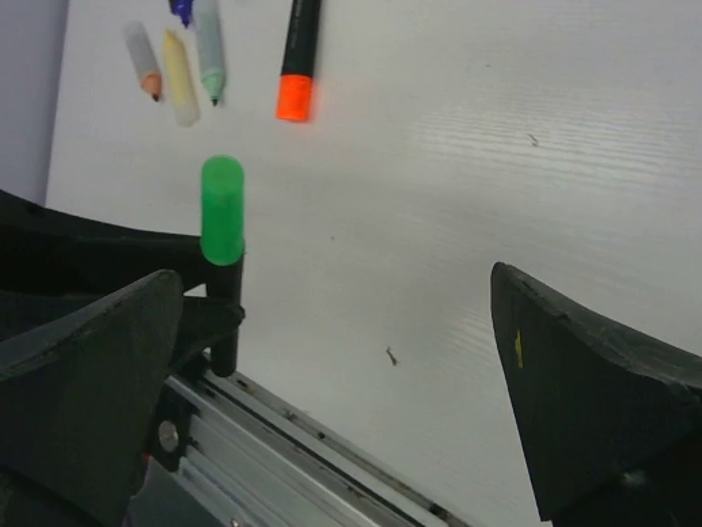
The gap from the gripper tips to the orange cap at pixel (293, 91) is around 0.268 metres.
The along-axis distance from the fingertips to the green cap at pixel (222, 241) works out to 0.035 metres.
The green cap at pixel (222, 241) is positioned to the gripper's left.
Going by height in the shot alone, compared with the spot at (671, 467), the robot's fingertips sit higher.
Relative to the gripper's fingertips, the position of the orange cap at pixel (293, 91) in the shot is higher.
